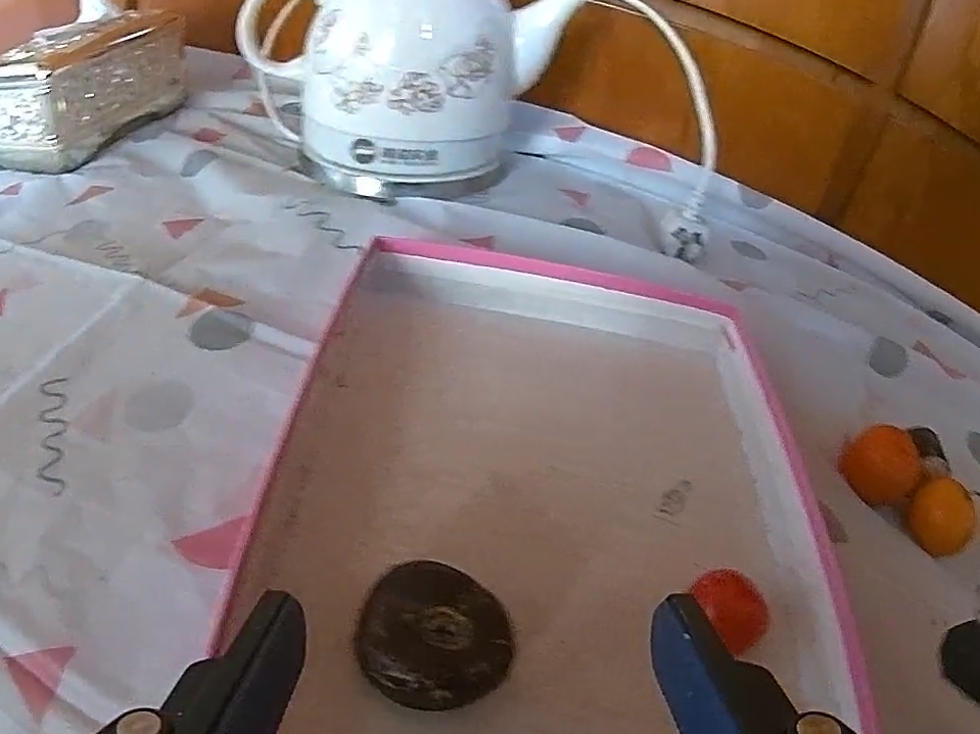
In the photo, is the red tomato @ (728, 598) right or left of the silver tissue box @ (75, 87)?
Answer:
Right
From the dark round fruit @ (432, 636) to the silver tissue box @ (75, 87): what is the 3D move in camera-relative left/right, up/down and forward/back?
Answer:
11.3 inches left, 12.3 inches up and 7.4 inches forward
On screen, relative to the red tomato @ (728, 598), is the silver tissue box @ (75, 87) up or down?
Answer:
Up
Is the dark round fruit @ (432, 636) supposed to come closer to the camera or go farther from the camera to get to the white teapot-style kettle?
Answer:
Farther
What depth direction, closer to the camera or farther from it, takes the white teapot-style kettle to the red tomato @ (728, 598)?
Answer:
Closer
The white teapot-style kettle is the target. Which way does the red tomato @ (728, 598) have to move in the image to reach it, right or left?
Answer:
Left
